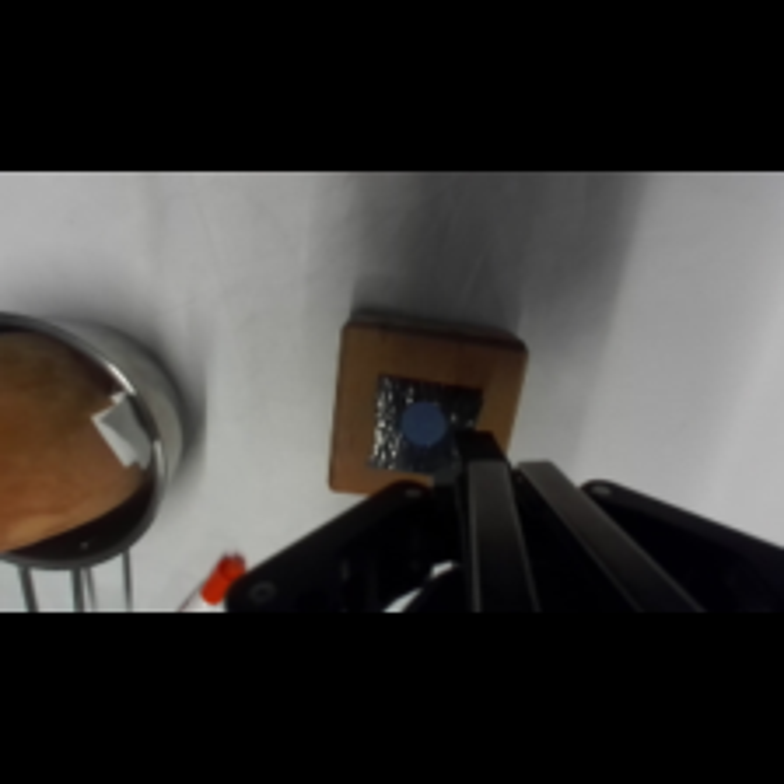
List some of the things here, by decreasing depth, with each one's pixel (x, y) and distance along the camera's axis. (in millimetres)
1. red plastic object: [229, 568], 271 mm
2. black plastic sheet: [390, 449], 210 mm
3. blue round object: [425, 425], 205 mm
4. brown wooden block: [491, 362], 196 mm
5. white paper piece: [120, 428], 181 mm

